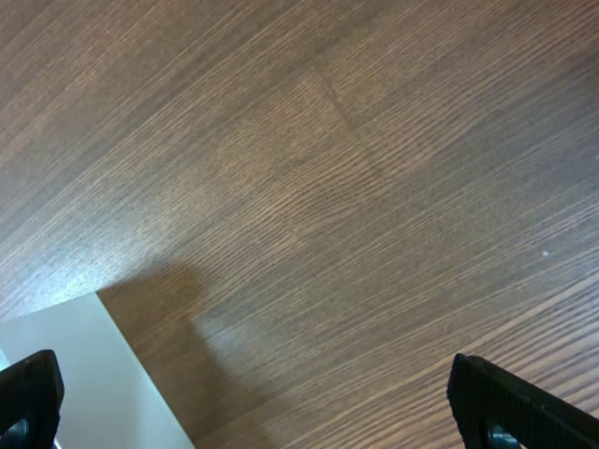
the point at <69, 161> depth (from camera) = 13 inches
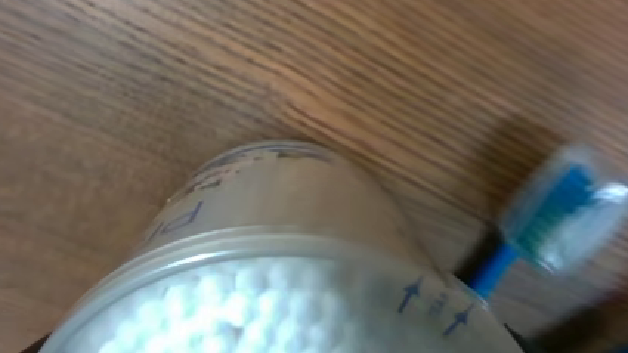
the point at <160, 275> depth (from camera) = 3 inches
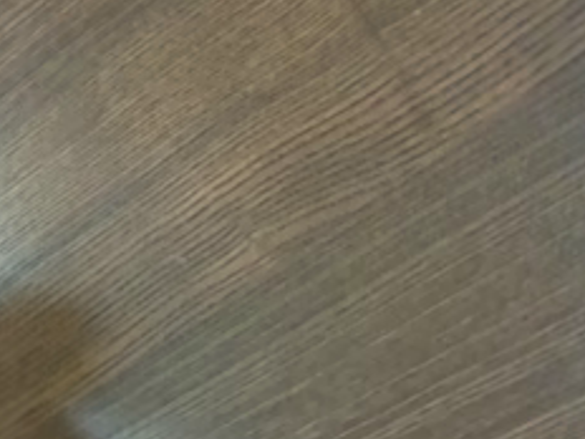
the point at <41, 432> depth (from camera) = 12 inches
